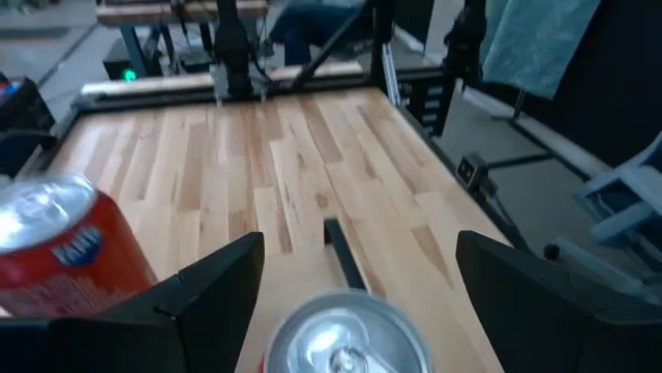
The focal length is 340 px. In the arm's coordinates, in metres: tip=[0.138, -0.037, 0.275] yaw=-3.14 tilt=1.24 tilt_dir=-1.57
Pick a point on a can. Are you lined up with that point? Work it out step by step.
Can: pixel (345, 335)
Where the gripper would land if lowered vertically: (359, 295)
Offset right in the image ≈ -0.006 m
Offset up in the image ≈ -0.015 m
Image right, in the arm's axes = (cos(yaw), sin(yaw)) = (cos(-3.14), sin(-3.14)) = (-1.000, -0.002)
Image up, in the arm's axes = (-sin(yaw), cos(yaw)) = (0.002, -1.000)
Move = offset right × image right + offset up × image up = -0.006 × (-1.000, -0.002) + (-0.015) × (0.002, -1.000) = (0.006, 0.015) m
Target = tip + move = (0.138, -0.037) + (0.006, 0.015) = (0.144, -0.022) m
Distance to move = √(0.006² + 0.015²) = 0.016 m
Lined up (within 0.02 m)? 0.016 < 0.02, so yes
